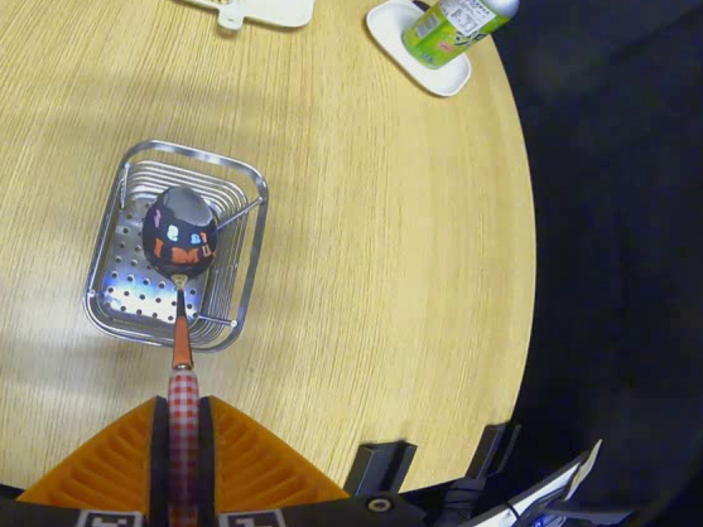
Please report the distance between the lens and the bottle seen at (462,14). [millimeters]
315 millimeters
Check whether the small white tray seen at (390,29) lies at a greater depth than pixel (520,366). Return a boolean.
false
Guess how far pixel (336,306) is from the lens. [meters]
0.320 meters
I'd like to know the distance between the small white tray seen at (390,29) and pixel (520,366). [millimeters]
448 millimeters
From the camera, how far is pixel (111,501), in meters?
0.069 meters
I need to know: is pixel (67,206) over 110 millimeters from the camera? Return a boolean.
true
